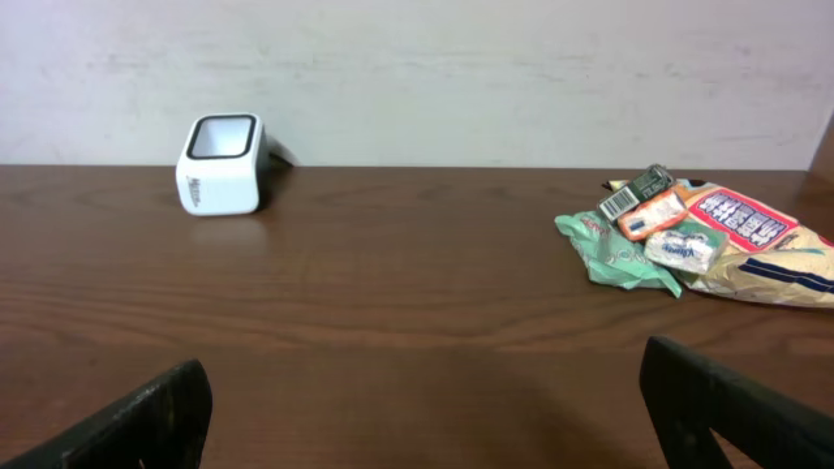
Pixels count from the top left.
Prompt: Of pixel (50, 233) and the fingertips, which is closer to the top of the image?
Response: Pixel (50, 233).

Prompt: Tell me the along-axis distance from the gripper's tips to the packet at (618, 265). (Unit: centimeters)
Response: 25.2 centimeters.

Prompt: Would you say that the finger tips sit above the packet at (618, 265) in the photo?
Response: No.

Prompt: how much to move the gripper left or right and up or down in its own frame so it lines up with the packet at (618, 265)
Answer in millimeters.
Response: Right 177 millimeters / down 107 millimeters.

